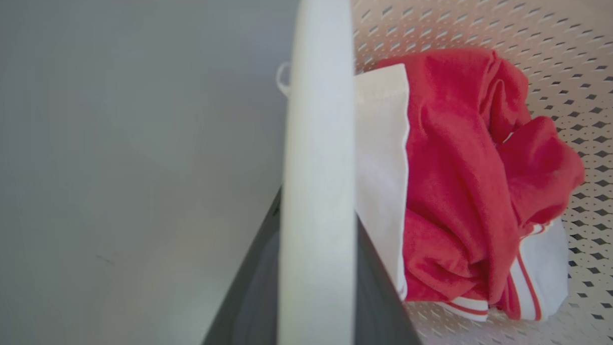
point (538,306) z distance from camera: 143 mm
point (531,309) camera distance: 144 mm
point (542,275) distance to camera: 150 mm
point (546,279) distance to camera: 150 mm
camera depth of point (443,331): 157 mm
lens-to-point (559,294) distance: 151 mm
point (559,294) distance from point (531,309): 27 mm
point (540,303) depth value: 143 mm
